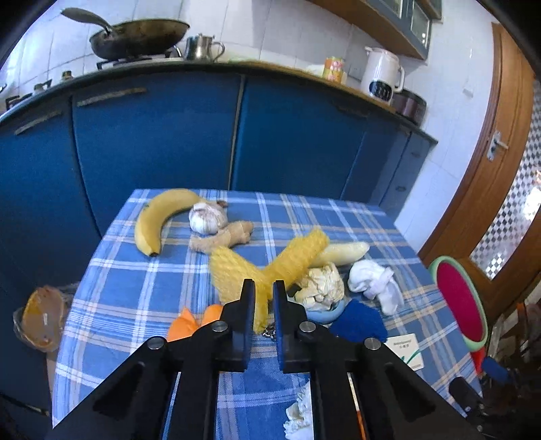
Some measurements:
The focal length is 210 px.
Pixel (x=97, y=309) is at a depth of 164 mm.
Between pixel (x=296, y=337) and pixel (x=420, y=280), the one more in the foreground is pixel (x=296, y=337).
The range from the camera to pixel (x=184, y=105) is 354 mm.
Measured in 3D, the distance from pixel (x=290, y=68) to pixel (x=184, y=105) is 270 mm.
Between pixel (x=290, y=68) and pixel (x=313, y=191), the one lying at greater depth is pixel (x=313, y=191).
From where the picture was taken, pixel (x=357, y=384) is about 57 mm away.
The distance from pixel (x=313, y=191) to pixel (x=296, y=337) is 675 mm.
